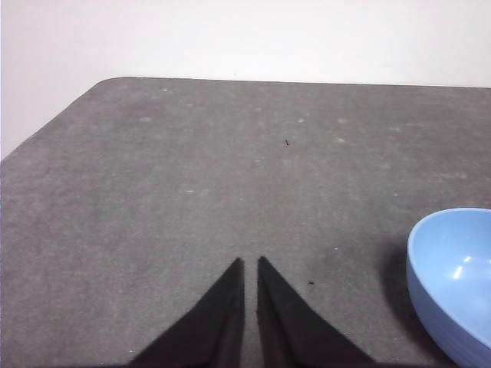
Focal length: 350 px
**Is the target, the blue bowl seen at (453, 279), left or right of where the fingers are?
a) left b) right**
b

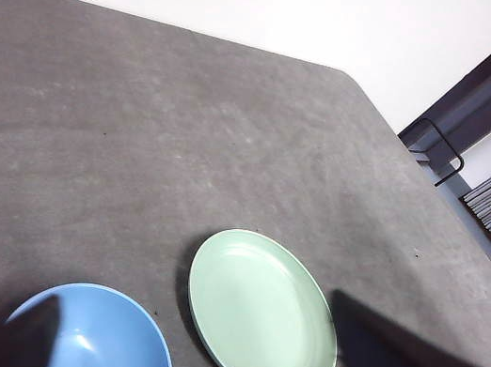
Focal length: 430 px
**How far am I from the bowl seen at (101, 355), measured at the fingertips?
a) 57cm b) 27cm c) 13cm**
b

